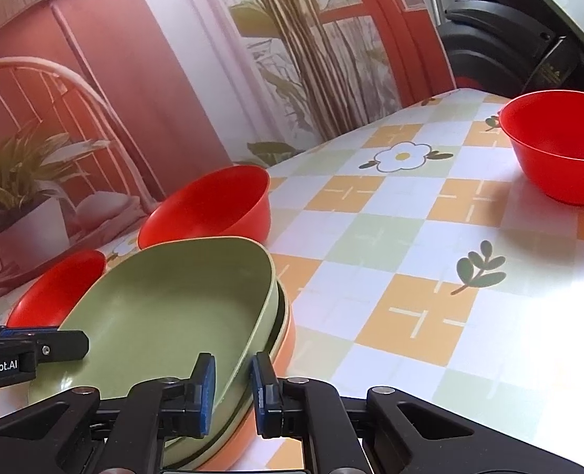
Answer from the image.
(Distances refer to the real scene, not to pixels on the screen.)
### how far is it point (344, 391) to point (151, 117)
That's roughly 0.474 m.

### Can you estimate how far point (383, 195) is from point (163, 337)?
Somewhere around 0.215 m.

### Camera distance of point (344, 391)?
Depth: 0.195 m.

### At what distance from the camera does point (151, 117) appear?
I'd say 0.524 m.

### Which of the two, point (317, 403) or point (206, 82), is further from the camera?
Point (206, 82) is the more distant one.

